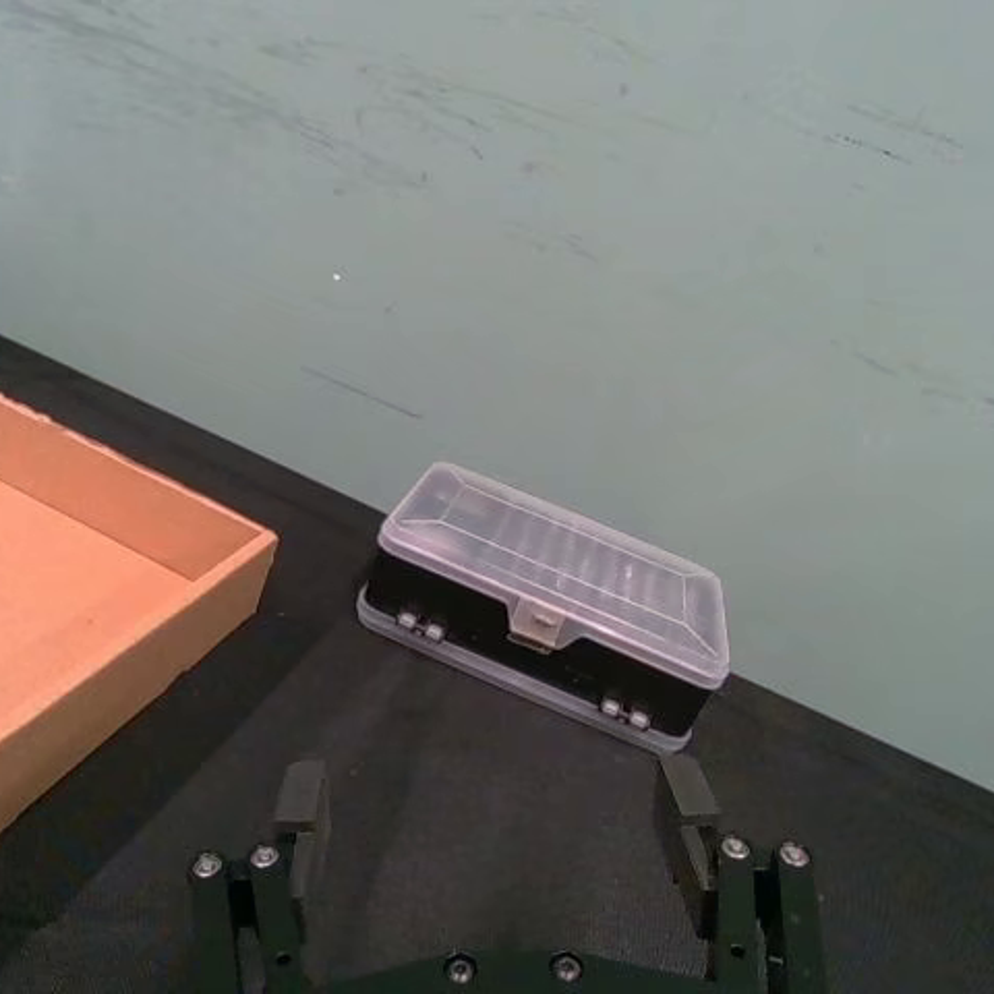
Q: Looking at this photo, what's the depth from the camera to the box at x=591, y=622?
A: Approx. 332 millimeters
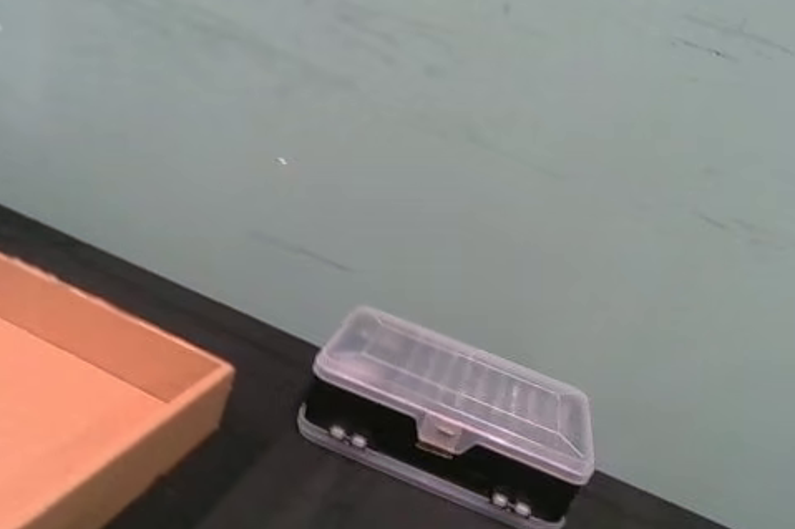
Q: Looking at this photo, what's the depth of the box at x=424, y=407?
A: Approx. 341 millimeters
